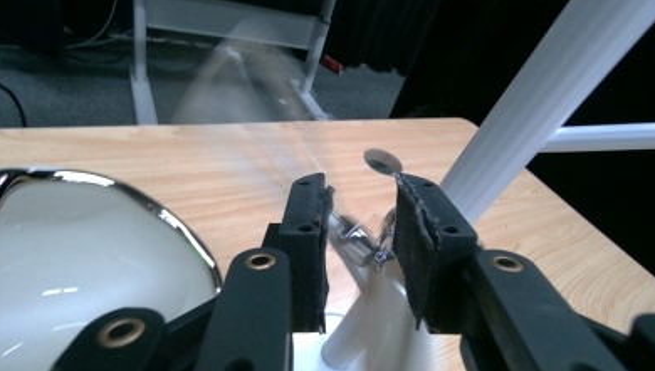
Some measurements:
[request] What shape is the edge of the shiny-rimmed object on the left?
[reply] The part of its edge that you can see is curved, like part of a circle or oval.
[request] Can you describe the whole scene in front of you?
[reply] Your two black gripper fingers are reaching over a light wood-grain tabletop, with small shiny metal parts and a pale post between and beyond them. A pale object with a shiny rim is on the left, and a pale bar slants across the right. Behind the table there is a grey floor, a pale metal frame and something blurred and see-through.
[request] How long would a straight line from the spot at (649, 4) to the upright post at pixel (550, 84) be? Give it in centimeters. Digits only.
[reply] 2.6
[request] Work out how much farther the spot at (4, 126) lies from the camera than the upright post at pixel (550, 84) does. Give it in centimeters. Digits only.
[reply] 105.1
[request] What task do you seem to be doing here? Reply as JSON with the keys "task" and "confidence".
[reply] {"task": "handling a small shiny metal part on a pale stand with the gripper", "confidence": "low"}
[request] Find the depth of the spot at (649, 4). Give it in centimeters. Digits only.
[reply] 8.8
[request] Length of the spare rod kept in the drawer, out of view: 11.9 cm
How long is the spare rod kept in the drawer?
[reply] The spare rod is 11.9 cm long.
